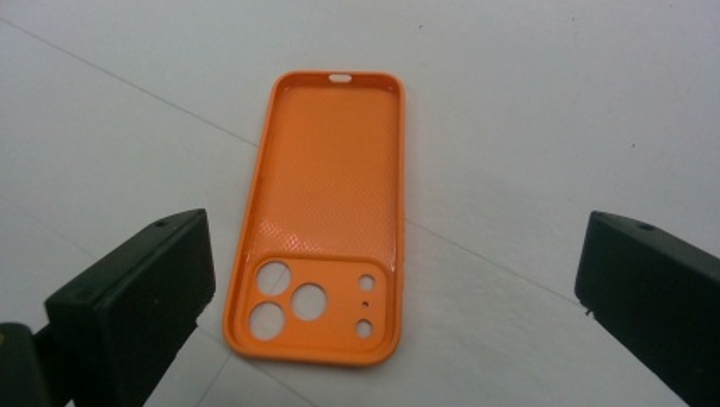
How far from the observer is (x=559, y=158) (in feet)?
0.63

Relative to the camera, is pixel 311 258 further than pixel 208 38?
No

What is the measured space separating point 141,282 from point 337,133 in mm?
152

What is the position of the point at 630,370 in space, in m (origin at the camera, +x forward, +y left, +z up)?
(0.153, -0.114, -0.069)

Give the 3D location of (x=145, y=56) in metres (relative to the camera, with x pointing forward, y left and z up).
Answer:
(0.236, 0.138, 0.095)

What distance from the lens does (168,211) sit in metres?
0.19

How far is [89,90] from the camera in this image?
227mm

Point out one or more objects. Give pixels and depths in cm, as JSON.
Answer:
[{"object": "case", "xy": [328, 211], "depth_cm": 18.7}]

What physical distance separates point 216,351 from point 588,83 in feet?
0.80

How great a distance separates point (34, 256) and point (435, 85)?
23.2 cm

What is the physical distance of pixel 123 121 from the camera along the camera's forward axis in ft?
0.71

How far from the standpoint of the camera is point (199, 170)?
20.1cm

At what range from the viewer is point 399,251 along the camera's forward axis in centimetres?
17.4

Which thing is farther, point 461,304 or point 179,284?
point 461,304

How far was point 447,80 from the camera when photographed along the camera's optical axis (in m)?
0.22

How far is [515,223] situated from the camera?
180mm

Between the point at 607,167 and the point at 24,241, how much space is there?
30.4cm
